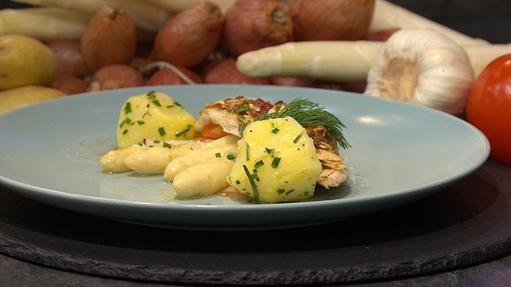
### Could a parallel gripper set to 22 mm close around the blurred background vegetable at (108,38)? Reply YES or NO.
NO

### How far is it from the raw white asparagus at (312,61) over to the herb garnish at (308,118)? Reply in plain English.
Somewhere around 197 mm.

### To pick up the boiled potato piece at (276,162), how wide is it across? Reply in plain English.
Something like 41 mm.

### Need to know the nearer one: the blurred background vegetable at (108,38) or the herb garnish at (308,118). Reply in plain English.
The herb garnish is closer to the camera.

